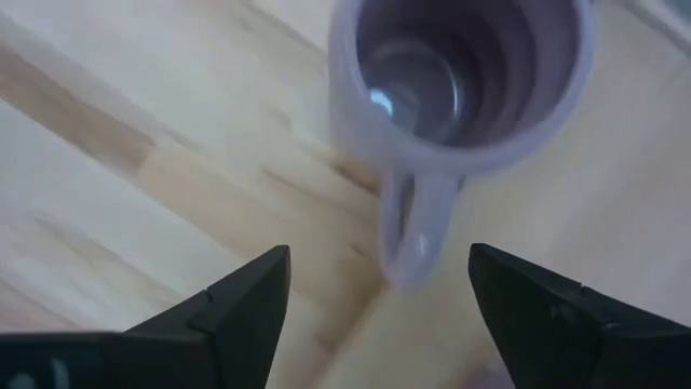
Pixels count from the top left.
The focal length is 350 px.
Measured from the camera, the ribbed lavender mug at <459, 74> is 19.2 cm away.
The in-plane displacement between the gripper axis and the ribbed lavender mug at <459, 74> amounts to 5.1 cm to the right and 5.1 cm up.
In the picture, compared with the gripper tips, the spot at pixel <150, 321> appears lower.
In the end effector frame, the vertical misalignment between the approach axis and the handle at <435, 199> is 1.2 cm up.
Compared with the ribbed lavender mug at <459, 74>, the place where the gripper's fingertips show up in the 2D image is lower.
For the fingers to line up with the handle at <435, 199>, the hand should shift 2.0 cm to the right.
